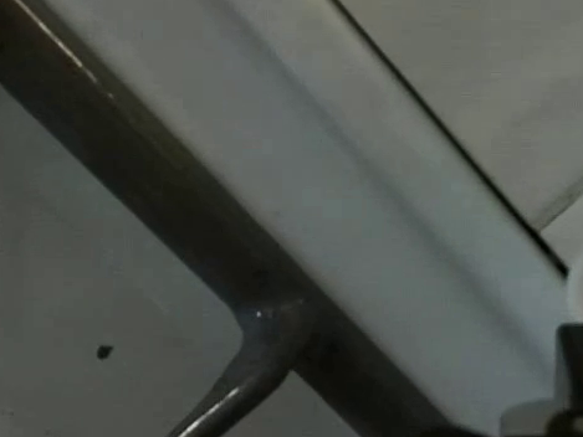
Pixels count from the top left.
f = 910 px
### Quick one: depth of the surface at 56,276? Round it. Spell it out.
twenty-five centimetres

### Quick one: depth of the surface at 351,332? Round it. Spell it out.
twenty-two centimetres

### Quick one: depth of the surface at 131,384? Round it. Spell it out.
twenty-five centimetres

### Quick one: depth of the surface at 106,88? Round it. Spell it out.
twenty-one centimetres

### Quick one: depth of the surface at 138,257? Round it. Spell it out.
twenty-four centimetres

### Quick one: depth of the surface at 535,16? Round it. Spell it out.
twenty centimetres

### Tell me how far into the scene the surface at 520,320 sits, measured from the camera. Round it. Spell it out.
twenty-two centimetres

